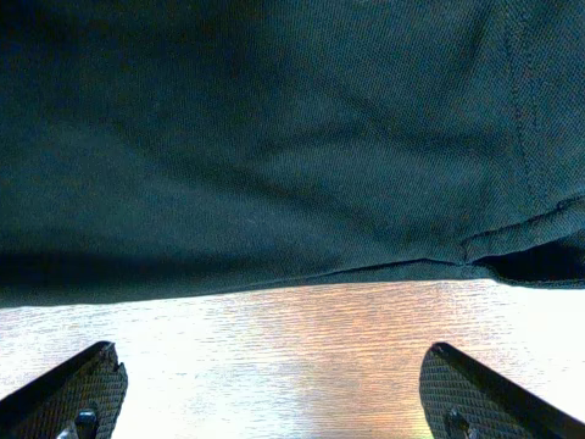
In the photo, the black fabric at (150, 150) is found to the left of the gripper.
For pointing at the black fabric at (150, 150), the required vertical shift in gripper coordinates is up.
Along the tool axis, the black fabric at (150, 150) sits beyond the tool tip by 9.8cm.
